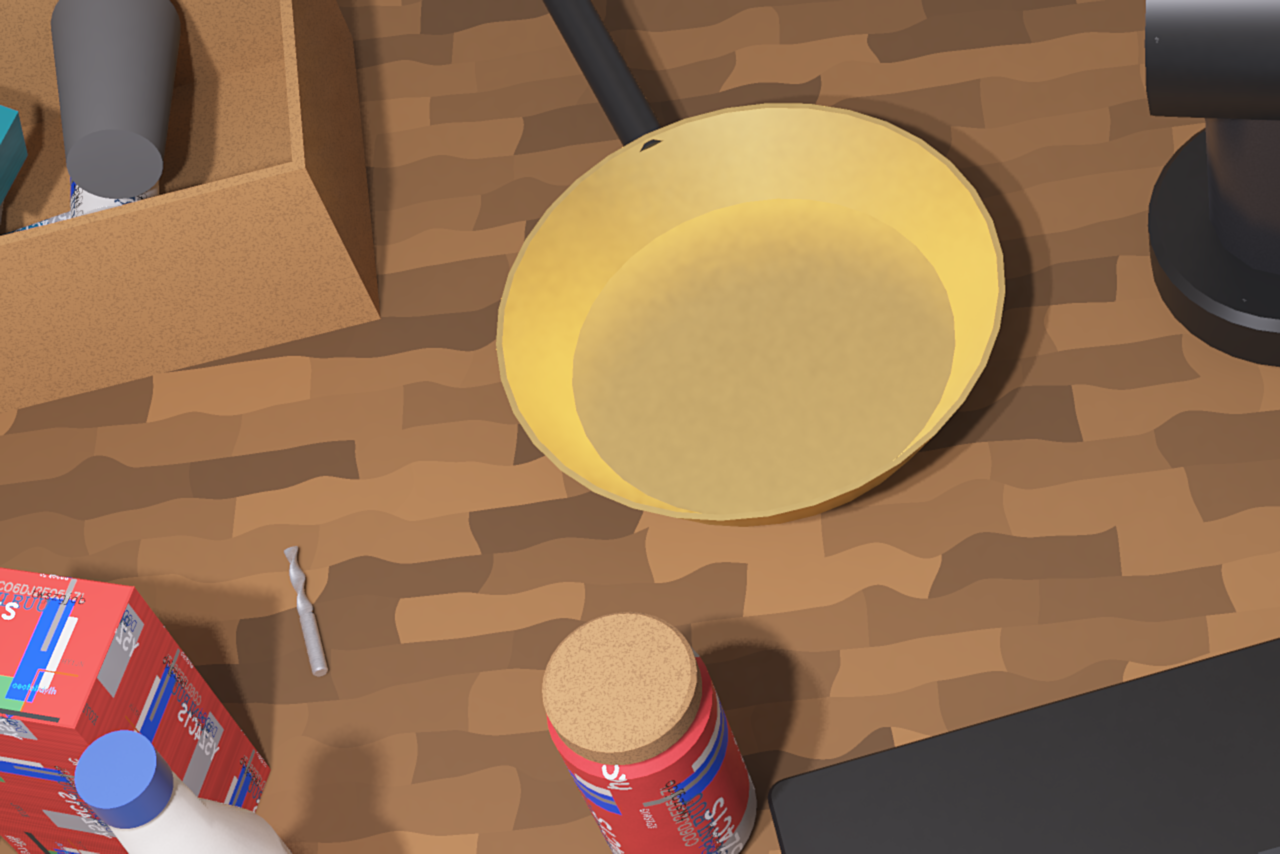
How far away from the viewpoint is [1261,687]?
1.04 meters

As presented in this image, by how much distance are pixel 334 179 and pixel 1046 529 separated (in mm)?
389

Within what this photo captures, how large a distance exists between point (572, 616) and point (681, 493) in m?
0.08

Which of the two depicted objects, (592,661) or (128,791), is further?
(592,661)

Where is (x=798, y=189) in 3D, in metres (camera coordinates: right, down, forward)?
(0.079, -0.118, 1.247)

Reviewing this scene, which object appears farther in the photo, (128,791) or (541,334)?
(541,334)

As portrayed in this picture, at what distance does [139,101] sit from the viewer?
1.26m

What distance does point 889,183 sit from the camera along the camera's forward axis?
1.22 m

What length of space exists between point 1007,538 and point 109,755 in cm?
42.9

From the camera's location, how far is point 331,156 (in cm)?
124.3

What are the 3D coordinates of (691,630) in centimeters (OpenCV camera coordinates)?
(2.3, 9.1, 112.9)

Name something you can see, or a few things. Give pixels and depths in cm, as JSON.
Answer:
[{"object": "jar", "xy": [647, 739], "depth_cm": 96.0}, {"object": "pan", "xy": [745, 304], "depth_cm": 122.0}]

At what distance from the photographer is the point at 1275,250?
111.2 cm

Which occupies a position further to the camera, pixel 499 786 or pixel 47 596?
pixel 499 786

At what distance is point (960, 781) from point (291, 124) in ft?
1.45

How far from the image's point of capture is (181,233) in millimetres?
1197

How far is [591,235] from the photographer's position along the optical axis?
1.24m

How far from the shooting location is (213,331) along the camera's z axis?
1.26m
